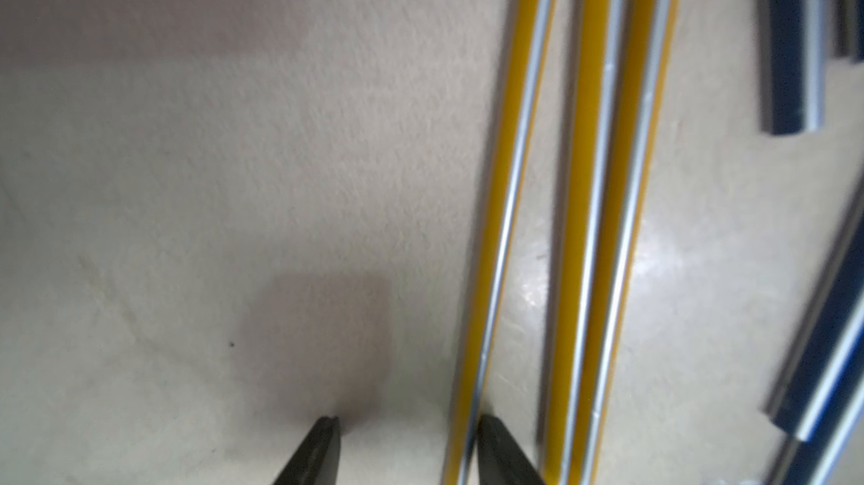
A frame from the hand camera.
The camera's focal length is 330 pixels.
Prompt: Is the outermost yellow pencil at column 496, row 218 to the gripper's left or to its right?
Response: right

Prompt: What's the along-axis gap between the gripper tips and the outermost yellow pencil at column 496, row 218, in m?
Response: 0.007

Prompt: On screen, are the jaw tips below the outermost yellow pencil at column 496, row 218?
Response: yes

